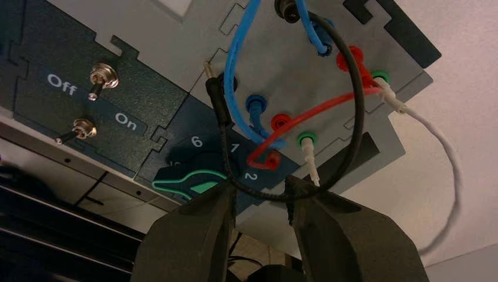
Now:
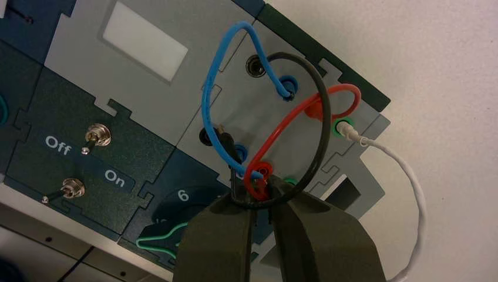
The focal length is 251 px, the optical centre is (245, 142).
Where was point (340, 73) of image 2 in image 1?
[388, 19]
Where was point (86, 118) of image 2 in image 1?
[88, 57]
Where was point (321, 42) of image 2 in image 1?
out of view
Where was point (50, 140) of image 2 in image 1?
[53, 79]
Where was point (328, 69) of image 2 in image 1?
[375, 12]
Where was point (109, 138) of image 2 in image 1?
[116, 81]
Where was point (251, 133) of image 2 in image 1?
[273, 83]
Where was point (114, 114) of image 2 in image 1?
[119, 53]
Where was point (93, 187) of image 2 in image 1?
[105, 128]
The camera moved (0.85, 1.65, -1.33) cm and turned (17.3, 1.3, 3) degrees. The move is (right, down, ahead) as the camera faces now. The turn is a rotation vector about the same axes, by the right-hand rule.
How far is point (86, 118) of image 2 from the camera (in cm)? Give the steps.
In image 1: (88, 57)
Lens distortion: small
With the camera's turn undone = (88, 57) rotated by (-17.3, -1.3, -3) degrees = (86, 143)
Disparity in y = 143 - 118 = 25 px
Pixels from centre = 143 - 142 = 1 px
Depth = (focal length * move down - pixels from centre * move ahead) / disparity = (251 * 1.65 - 1 * (-1.33)) / 25 = (414.15 - (-1.33)) / 25 = 415.48 / 25 = 16.6 cm
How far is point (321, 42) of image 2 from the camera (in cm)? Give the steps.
In image 1: out of view, so can't triangulate
Depth: about 22.3 cm
